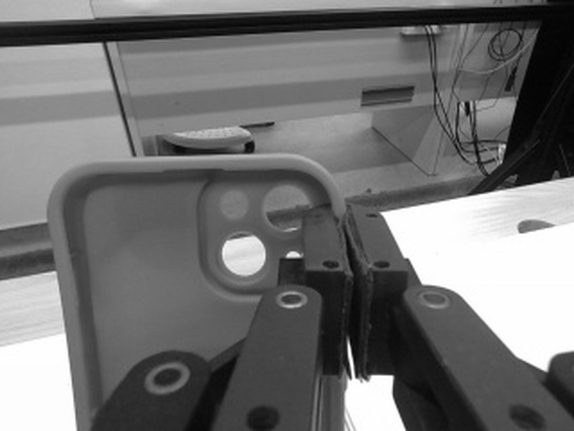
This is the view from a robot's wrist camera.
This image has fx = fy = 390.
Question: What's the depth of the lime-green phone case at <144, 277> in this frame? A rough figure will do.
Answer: Approx. 0.1 m.

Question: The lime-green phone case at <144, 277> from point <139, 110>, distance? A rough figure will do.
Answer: Approx. 1.3 m.

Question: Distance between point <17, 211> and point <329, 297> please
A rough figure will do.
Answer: Approx. 1.5 m.

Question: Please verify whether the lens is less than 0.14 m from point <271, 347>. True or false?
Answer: True.

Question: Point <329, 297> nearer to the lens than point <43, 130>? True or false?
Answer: True.

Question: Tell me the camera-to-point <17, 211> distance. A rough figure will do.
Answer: Approx. 1.3 m.

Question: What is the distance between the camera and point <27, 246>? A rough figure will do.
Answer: Approx. 1.3 m.

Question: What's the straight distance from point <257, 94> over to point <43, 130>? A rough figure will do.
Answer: Approx. 0.7 m.

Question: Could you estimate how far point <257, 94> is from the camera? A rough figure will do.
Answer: Approx. 1.3 m.

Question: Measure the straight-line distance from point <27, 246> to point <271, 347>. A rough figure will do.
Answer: Approx. 1.5 m.

